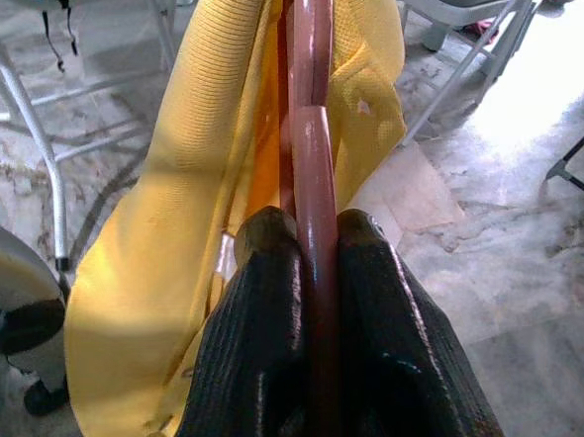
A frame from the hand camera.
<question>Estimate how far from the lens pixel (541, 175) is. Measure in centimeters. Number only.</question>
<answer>117.7</answer>
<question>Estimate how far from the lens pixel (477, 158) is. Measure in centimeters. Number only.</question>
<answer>119.2</answer>
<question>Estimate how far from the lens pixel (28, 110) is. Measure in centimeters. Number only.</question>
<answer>79.2</answer>
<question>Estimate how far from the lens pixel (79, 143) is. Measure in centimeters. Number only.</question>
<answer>106.5</answer>
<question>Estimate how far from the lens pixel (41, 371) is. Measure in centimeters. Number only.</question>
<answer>57.6</answer>
